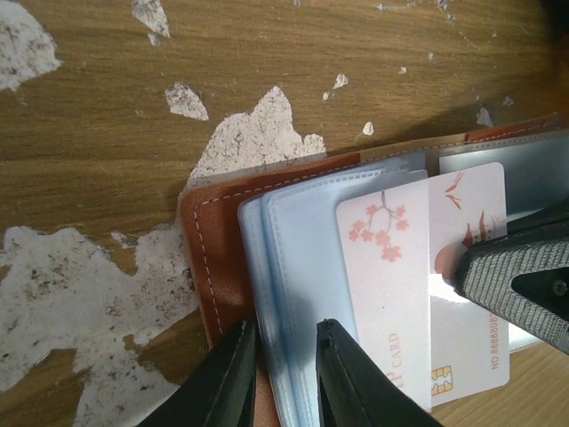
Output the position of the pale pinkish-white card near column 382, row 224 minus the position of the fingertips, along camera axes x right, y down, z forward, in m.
[0.028, -0.032, 0.007]
